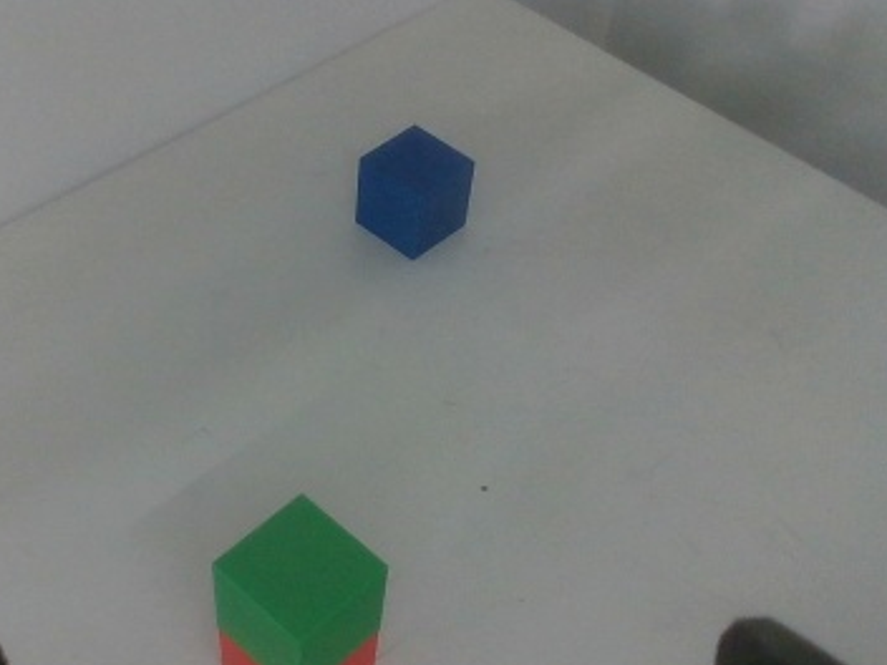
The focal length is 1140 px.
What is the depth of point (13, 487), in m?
0.61
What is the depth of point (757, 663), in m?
0.10
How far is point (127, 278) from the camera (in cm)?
72.1
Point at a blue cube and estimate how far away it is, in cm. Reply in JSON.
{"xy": [417, 175], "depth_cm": 68.9}
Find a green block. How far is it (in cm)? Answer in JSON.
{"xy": [298, 580], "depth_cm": 44.0}
